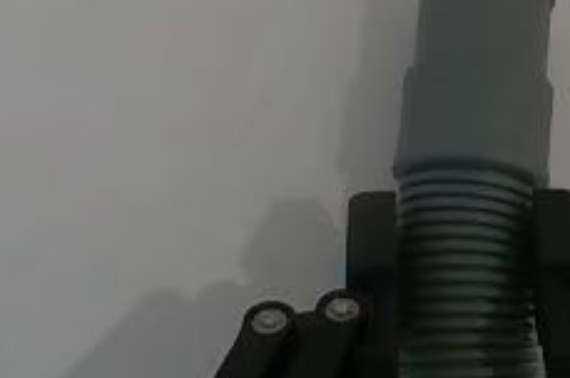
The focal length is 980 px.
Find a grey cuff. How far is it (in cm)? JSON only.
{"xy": [476, 43], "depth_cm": 17.8}
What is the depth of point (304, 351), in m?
0.144
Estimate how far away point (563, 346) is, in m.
0.149
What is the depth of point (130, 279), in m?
0.184
